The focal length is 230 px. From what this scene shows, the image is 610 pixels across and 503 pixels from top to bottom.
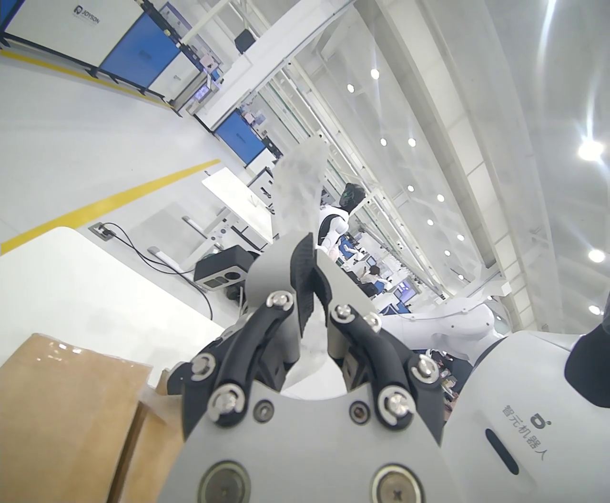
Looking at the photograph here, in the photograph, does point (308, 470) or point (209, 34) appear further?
point (209, 34)

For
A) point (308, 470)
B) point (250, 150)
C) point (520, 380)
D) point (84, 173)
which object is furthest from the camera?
point (250, 150)

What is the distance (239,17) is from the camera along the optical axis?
4.489 meters

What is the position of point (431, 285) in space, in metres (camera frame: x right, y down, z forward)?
(3.356, 0.946, 6.342)

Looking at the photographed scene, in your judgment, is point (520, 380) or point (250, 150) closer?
point (520, 380)

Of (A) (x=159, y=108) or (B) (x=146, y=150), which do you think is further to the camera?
(A) (x=159, y=108)

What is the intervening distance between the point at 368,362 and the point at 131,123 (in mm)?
3781

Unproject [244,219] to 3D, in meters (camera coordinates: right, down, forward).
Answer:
(-0.433, -0.205, 1.464)

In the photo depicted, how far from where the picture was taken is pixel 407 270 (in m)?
6.316

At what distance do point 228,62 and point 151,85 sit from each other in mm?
1941

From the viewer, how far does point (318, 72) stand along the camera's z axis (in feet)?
17.915

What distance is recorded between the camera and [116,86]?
117.77 inches

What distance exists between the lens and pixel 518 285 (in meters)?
5.501

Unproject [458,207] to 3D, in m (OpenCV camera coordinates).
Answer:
(3.607, -1.075, 5.536)

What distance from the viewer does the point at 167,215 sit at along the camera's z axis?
2.032 metres

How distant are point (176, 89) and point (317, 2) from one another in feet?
10.181

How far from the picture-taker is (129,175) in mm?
1971

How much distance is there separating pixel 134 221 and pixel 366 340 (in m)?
2.074

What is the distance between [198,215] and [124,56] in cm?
252.7

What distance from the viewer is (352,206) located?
6.575ft

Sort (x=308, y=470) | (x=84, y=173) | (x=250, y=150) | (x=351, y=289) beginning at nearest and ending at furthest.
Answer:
(x=308, y=470) → (x=351, y=289) → (x=84, y=173) → (x=250, y=150)

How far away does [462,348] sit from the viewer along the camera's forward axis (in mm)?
500

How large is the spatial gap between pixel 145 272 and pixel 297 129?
5947 millimetres
